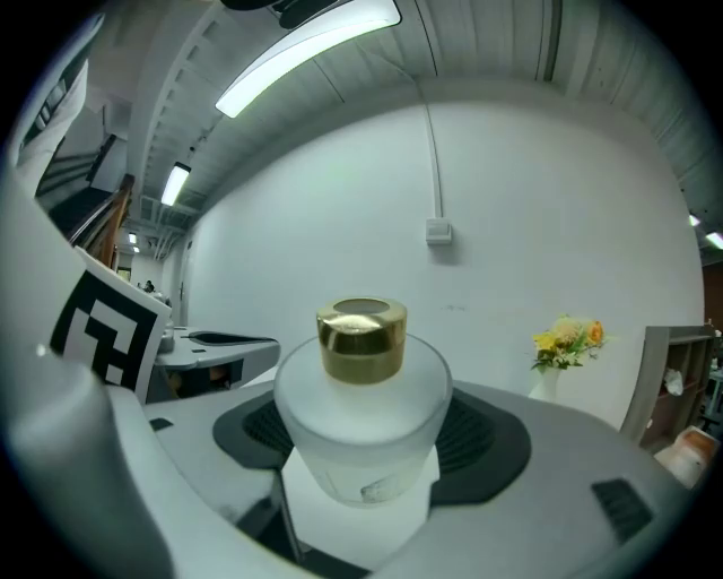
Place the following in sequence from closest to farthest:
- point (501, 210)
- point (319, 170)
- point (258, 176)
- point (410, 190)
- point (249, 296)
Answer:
point (501, 210)
point (410, 190)
point (319, 170)
point (249, 296)
point (258, 176)

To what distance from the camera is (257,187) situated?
1202 mm

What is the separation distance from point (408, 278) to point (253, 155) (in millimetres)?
2146

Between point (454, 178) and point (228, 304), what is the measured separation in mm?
1742

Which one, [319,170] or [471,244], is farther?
[319,170]

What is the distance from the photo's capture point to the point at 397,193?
2.185 feet

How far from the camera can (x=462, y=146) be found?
0.552 metres

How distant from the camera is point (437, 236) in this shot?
54.5 cm

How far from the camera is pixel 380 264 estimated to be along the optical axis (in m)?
0.673

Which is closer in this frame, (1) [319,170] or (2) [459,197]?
(2) [459,197]

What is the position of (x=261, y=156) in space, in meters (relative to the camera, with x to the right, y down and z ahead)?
(-1.017, -1.348, 1.282)

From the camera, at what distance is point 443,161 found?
587 millimetres

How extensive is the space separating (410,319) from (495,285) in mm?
321

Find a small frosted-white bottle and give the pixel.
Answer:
(363, 425)

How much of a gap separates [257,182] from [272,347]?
1.705 m

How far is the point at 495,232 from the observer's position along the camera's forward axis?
1.638 ft

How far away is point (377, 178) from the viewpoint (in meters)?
0.711

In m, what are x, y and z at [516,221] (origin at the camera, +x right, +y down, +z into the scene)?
(0.553, -0.255, 0.465)
